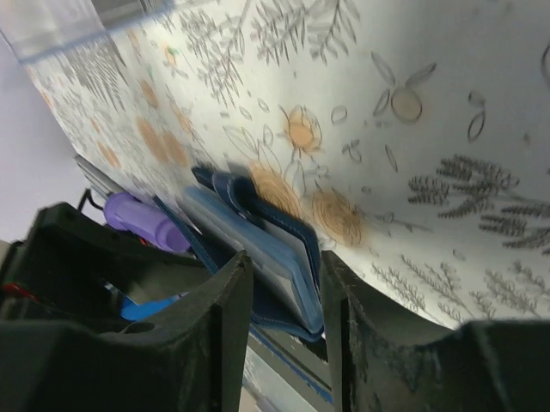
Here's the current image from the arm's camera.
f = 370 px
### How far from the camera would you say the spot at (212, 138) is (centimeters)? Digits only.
20.0

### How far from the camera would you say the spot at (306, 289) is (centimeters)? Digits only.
18.0

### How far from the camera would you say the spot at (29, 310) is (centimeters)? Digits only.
18.7

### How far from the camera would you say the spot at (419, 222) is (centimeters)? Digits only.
11.6

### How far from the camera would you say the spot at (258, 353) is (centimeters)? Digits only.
41.4

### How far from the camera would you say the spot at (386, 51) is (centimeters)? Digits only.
9.2

